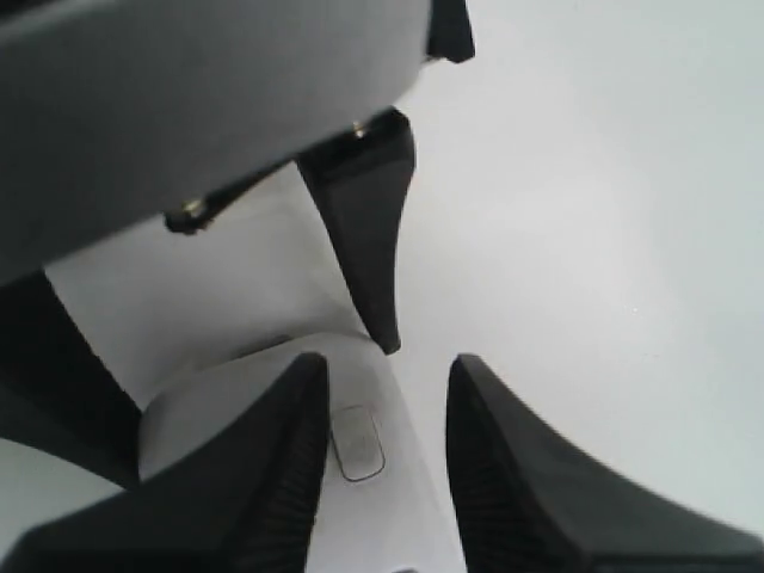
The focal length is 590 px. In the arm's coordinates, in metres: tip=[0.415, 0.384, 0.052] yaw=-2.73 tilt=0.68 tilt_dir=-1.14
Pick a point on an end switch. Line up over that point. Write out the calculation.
End switch: at (358, 442)
Where the gripper would land: (384, 433)
Offset right in the image ≈ -0.007 m
Offset up in the image ≈ -0.003 m
Image right, in the arm's axes = (cos(yaw), sin(yaw)) = (cos(-2.73), sin(-2.73)) = (-0.916, -0.400)
Image up, in the arm's axes = (-sin(yaw), cos(yaw)) = (0.400, -0.916)
Move = offset right × image right + offset up × image up = -0.007 × (-0.916, -0.400) + (-0.003) × (0.400, -0.916) = (0.005, 0.006) m
New position = tip + move = (0.415, 0.384) + (0.005, 0.006) = (0.420, 0.390) m
Distance to move = √(0.005² + 0.006²) = 0.008 m
Lined up already (within 0.02 m)? 0.008 < 0.02, so yes
